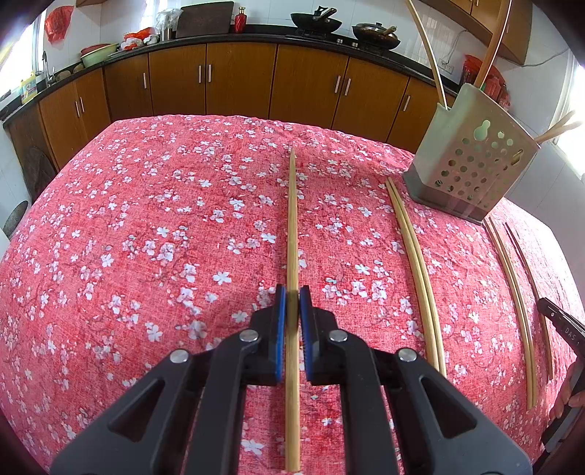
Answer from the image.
the spot at <322, 356> depth:
7 cm
the spot at <290, 242> camera distance:
15 cm
depth reading for the spot at <309, 414>:
9 cm
